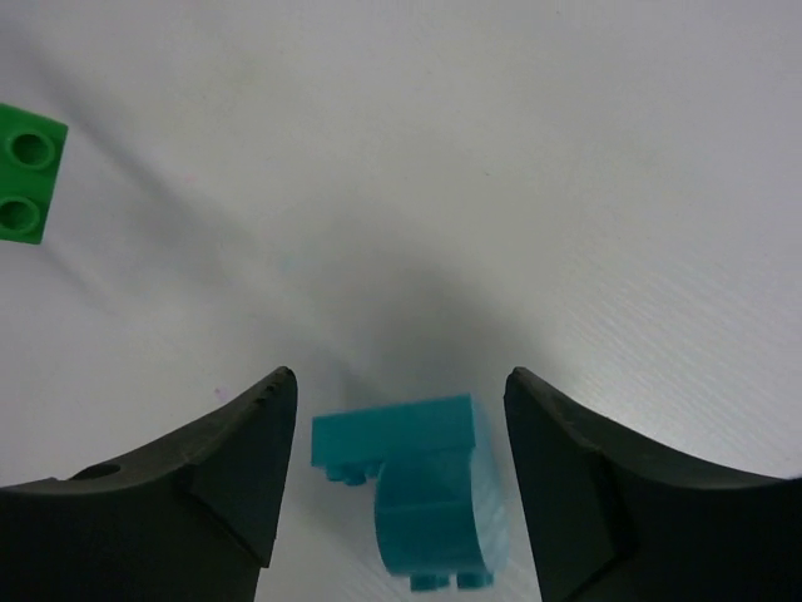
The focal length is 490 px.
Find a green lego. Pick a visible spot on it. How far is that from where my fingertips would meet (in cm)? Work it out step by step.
Where the fingertips would meet: pixel (400, 381), depth ≈ 14.9 cm
Green lego: pixel (31, 138), depth ≈ 11.5 cm
Ahead = object depth - fingertip depth = 11.5 - 14.9 = -3.4 cm
Right of the fingertips ≈ -8.7 cm
Down from the fingertips ≈ -6.2 cm
Total distance = sqrt(ahead^2 + right^2 + down^2) = sqrt((-3.4)^2 + (-8.7)^2 + (-6.2)^2) = 11.2 cm
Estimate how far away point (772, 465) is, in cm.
18.7
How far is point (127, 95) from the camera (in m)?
0.261
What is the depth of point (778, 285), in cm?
19.6
